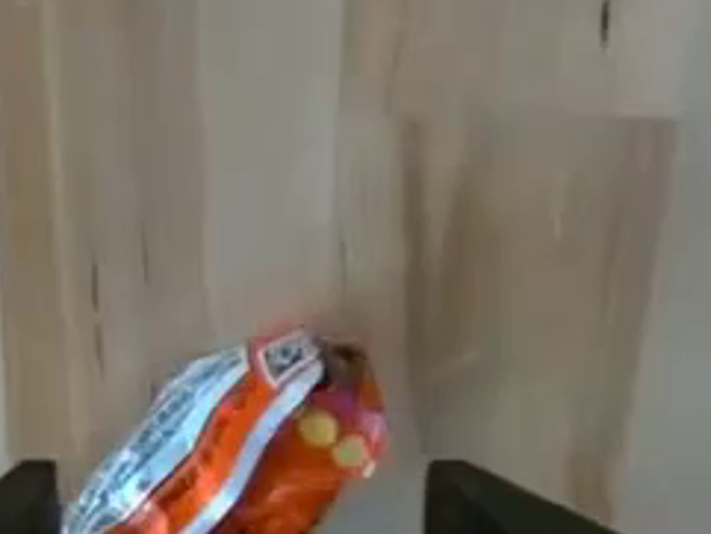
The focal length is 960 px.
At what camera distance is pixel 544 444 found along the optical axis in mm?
145

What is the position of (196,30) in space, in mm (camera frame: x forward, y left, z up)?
(123, 21, 30)

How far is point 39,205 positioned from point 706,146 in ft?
0.288

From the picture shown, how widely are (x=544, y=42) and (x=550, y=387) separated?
4.7 centimetres

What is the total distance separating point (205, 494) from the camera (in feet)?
0.381

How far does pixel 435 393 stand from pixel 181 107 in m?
0.054

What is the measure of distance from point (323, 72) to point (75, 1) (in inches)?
1.30

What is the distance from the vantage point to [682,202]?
0.452ft

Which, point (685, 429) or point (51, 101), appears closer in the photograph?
point (51, 101)

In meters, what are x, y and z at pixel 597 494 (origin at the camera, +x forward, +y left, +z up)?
(0.148, -0.034, -0.034)

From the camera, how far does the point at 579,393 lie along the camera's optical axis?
0.143m

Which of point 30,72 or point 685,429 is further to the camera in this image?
point 685,429

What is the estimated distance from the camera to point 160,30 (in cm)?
12.3

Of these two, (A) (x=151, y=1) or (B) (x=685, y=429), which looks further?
(B) (x=685, y=429)

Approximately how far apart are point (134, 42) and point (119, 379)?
0.047 metres

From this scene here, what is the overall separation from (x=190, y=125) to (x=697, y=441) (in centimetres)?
8.5

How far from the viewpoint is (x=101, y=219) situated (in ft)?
0.419

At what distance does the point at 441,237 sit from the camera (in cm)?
13.5

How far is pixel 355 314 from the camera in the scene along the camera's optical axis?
136mm

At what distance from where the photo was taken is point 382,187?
132 mm

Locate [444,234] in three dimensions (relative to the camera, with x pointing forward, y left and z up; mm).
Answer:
(135, -11, 4)
